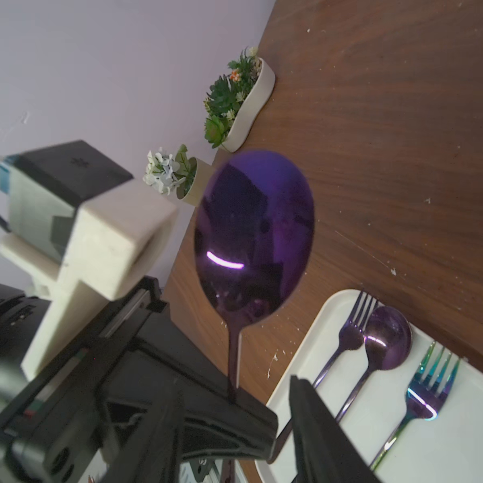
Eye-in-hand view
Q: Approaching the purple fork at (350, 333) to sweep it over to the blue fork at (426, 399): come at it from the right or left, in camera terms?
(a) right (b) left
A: (b) left
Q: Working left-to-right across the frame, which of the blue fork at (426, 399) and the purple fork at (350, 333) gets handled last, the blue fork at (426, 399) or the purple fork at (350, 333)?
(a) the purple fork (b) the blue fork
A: (b) the blue fork
